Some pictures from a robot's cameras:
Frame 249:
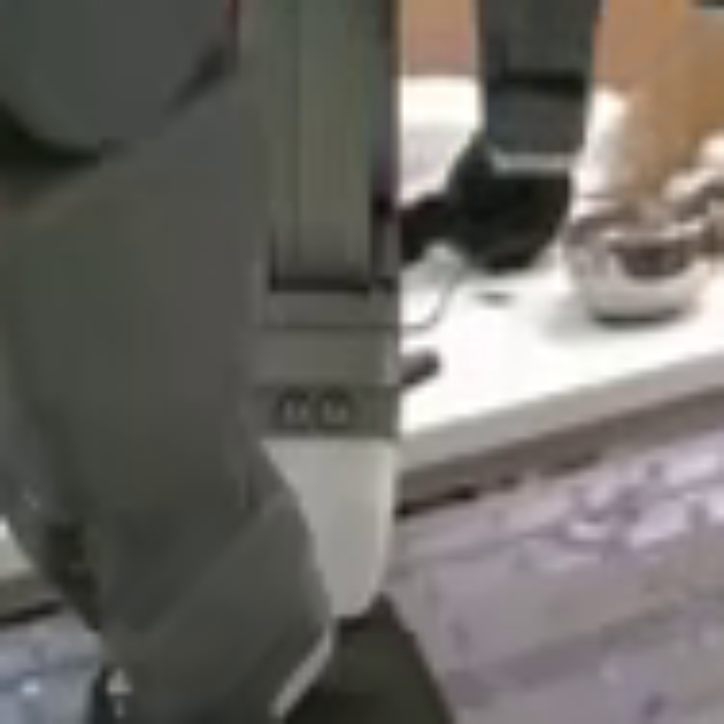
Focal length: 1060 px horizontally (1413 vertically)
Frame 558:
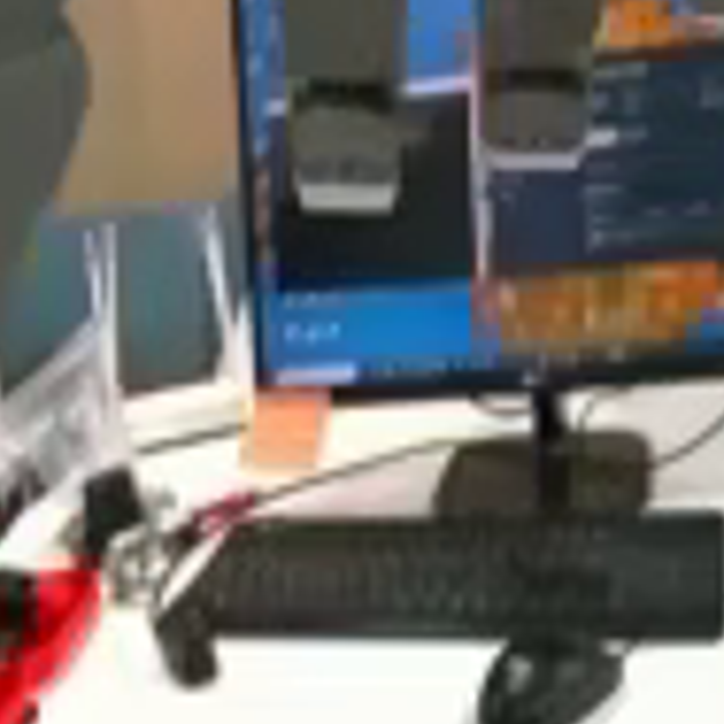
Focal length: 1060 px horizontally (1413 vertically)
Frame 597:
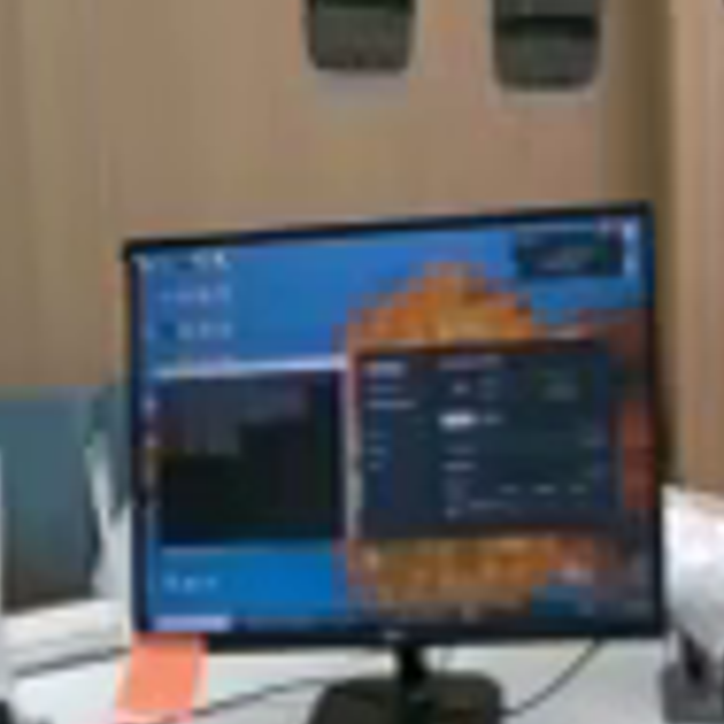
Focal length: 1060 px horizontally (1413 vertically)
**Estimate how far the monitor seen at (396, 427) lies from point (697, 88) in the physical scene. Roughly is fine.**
That's roughly 1.63 meters.

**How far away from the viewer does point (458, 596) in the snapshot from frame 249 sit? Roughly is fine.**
Point (458, 596) in the snapshot from frame 249 sits about 0.27 meters away.

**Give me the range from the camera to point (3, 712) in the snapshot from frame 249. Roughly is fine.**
Depth: 0.26 meters.

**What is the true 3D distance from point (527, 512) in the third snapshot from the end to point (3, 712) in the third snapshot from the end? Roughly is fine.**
That's roughly 0.14 meters.

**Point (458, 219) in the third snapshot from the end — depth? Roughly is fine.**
Around 0.91 meters.

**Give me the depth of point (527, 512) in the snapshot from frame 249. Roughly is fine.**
The depth is 0.30 meters.

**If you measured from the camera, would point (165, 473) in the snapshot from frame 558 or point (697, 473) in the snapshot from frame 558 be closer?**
It looks like point (697, 473) in the snapshot from frame 558 is nearer.

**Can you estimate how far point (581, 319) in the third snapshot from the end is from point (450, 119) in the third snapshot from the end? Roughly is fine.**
About 0.31 meters apart.

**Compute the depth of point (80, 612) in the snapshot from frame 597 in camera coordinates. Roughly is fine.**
Around 1.46 meters.

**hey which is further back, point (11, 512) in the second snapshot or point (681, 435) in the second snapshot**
That's point (11, 512) in the second snapshot.

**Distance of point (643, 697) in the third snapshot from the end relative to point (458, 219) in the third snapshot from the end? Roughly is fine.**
~0.71 meters

